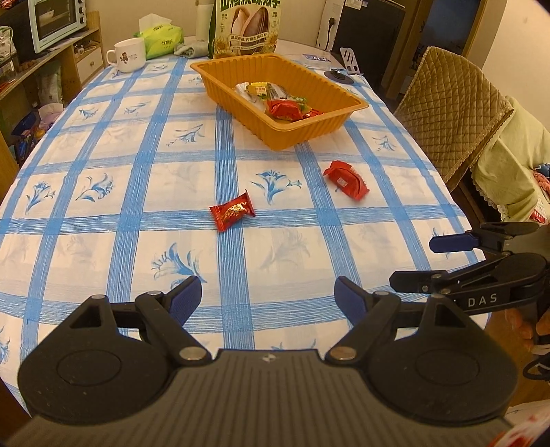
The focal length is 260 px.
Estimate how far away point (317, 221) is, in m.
0.306
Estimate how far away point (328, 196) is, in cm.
33.4
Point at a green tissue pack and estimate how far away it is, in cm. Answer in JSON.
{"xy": [158, 37], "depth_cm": 56.5}
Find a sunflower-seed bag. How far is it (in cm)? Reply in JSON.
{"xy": [246, 27], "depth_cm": 53.5}
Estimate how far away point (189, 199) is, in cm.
29.9
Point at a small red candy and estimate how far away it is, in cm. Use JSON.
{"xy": [233, 214], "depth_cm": 27.8}
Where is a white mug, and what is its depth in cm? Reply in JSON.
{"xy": [128, 55], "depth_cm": 48.4}
